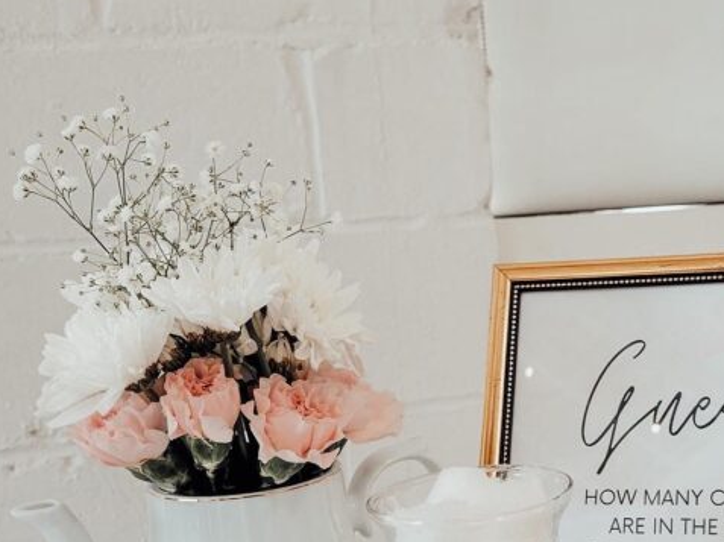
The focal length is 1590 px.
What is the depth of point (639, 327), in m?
0.858
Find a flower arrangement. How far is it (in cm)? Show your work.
Pixel: (196, 318)
Opposite edges: (66, 125), (305, 480)
Apparent size = sqrt((305 - 66)**2 + (480 - 125)**2) = 428 px
Real size ~ 21.2 cm
Depth = focal length * real size / apparent size = 1590 * 21.2 / 428 = 78.8 cm
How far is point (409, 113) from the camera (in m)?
1.122
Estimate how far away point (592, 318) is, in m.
0.866
